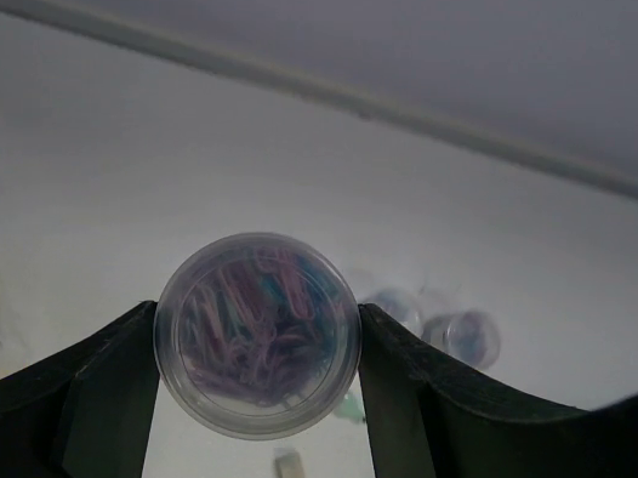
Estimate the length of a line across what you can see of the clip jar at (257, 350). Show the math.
True size ≈ 5.9 cm
Edges: (257, 233), (257, 439)
Size in the image = 439 - 233 = 206 px
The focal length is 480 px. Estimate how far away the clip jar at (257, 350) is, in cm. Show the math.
Distance from the camera = focal length × true size / size in the image = 480 × 5.9 / 206 = 13.7 cm
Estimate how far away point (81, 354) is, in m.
0.10
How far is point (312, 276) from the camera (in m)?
0.14
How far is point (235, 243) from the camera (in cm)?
14.0
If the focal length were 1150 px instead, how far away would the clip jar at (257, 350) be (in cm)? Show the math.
Distance from the camera = focal length × true size / size in the image = 1150 × 5.9 / 206 = 32.9 cm
